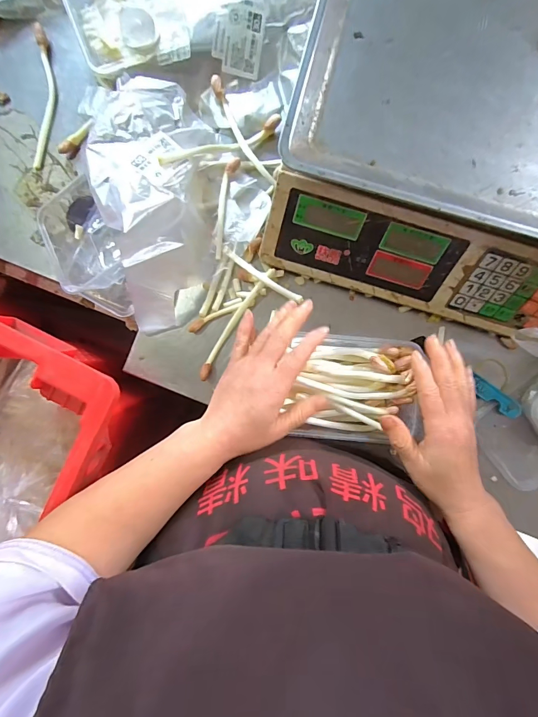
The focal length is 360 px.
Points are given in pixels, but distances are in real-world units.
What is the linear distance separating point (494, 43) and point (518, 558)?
0.453m

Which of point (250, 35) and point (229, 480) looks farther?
point (250, 35)

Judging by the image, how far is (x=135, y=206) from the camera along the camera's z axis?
0.309 m

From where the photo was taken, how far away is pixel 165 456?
12.31 inches

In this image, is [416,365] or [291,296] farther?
[291,296]

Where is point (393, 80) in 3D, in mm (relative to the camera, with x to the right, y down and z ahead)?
(112, -250, 326)

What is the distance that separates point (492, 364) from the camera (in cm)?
44.5

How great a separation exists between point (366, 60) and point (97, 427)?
1.368 feet

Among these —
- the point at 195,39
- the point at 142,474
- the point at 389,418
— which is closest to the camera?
the point at 142,474

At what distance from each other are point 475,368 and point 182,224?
38.0 centimetres

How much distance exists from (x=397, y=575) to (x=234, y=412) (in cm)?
17.7

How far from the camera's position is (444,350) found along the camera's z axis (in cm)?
36.6

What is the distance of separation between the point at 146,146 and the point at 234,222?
0.110m

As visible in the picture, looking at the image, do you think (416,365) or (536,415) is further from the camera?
(536,415)

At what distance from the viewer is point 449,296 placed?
0.402 m

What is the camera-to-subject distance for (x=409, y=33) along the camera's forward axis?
32.2cm

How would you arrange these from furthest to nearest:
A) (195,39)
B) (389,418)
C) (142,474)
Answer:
(195,39) → (389,418) → (142,474)

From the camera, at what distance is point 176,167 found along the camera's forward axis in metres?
0.354

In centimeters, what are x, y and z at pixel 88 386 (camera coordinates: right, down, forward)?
(-17.2, 2.7, 34.7)

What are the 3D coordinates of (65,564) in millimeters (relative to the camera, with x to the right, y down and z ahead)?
(-139, 141, 248)

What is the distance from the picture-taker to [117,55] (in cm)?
39.9

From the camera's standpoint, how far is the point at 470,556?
32.5cm

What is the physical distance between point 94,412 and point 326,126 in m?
0.338
